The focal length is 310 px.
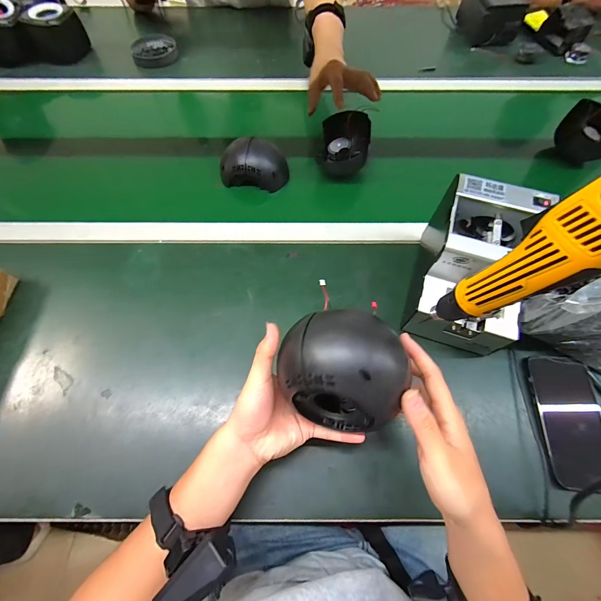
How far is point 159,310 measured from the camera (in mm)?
479

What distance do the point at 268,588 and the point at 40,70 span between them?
3.806ft

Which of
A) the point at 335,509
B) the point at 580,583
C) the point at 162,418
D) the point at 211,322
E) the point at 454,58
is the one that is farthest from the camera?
the point at 580,583

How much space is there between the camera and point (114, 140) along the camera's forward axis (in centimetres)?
95.5

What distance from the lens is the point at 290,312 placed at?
466mm

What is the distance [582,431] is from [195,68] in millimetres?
1050

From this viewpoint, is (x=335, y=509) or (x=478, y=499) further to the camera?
(x=335, y=509)

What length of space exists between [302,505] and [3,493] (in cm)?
36.4

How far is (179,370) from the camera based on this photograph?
1.436ft

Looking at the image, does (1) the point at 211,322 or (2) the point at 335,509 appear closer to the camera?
(2) the point at 335,509

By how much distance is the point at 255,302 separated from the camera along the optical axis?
47.9cm

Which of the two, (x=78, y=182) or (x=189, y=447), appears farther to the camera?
(x=78, y=182)

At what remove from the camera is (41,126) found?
0.855 m

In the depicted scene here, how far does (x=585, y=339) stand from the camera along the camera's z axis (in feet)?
1.313

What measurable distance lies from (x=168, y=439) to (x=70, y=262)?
34.2 cm

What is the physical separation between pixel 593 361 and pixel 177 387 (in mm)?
572

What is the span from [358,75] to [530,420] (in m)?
0.604

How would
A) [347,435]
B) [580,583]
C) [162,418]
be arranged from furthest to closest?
[580,583], [162,418], [347,435]

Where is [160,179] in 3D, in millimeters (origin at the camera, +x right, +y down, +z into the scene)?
(-458, -395, 1009)

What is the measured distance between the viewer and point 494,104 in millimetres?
1487

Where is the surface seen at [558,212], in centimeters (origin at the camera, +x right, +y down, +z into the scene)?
(14.2, -4.8, 16.9)

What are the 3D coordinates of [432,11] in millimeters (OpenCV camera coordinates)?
(415, -911, 970)

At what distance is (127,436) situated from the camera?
401 mm
